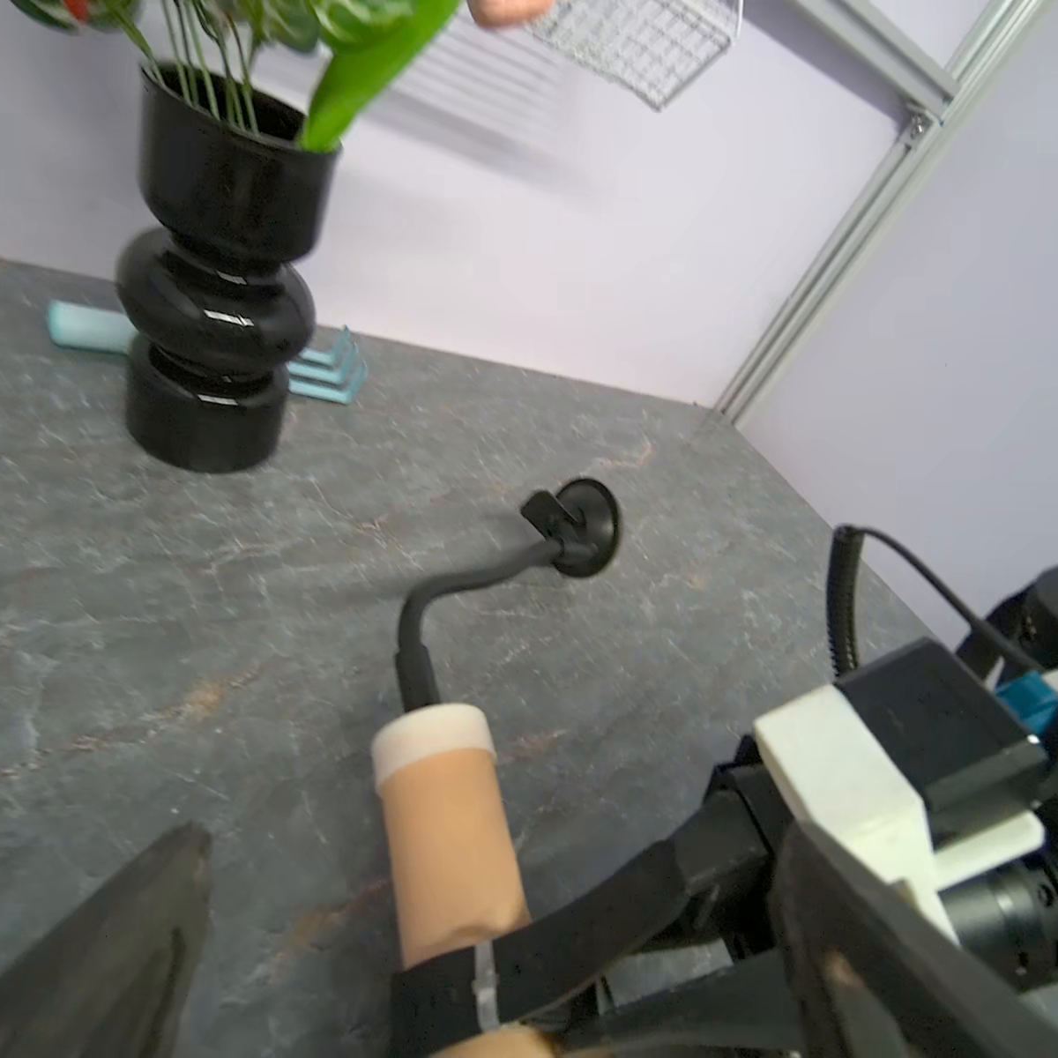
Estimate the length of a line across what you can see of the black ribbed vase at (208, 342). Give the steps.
Actual size: about 17.5 cm
Opposite edges: (191, 469), (239, 130)
Size in the image = sqrt((239 - 191)^2 + (469 - 130)^2) = 342 px
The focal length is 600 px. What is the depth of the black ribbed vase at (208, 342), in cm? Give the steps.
Depth = focal length * actual size / size in the image = 600 * 17.5 / 342 = 30.7 cm
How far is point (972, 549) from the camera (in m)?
0.62
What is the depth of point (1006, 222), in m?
0.62
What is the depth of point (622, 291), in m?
0.69
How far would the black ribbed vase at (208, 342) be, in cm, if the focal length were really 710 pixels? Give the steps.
Depth = focal length * actual size / size in the image = 710 * 17.5 / 342 = 36.3 cm
